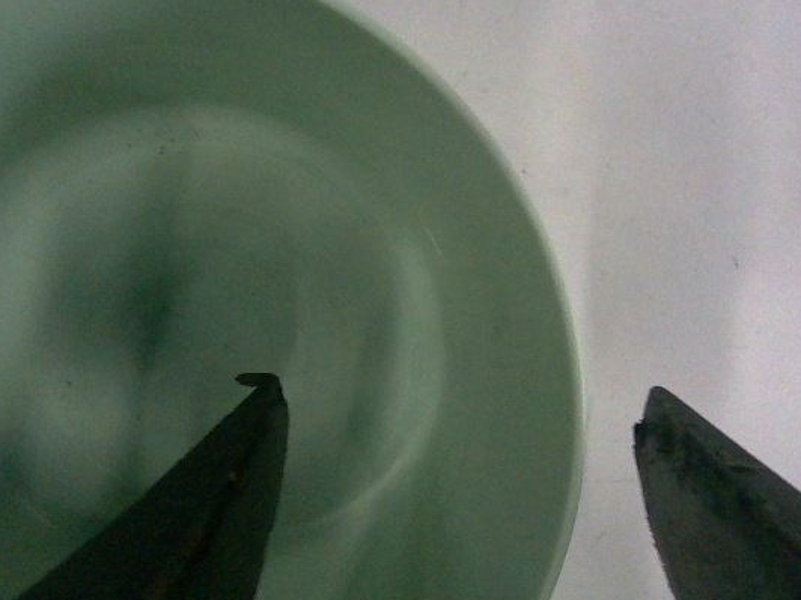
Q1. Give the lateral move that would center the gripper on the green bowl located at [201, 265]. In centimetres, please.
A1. 5.1 to the left

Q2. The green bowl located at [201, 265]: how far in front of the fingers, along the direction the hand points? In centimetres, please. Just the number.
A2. 2.7

